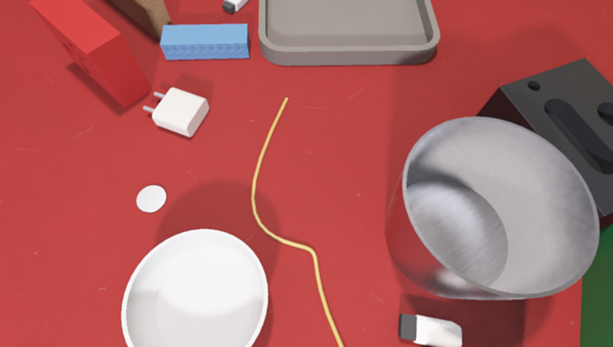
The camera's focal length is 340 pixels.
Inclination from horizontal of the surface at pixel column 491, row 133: 85 degrees
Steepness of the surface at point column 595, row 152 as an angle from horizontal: 90 degrees
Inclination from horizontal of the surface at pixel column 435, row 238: 0 degrees
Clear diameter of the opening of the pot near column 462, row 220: 0.12 m
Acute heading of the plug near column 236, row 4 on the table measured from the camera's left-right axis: 59 degrees
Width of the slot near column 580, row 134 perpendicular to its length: 0.03 m
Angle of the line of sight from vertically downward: 26 degrees
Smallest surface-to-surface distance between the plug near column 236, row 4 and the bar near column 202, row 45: 0.04 m
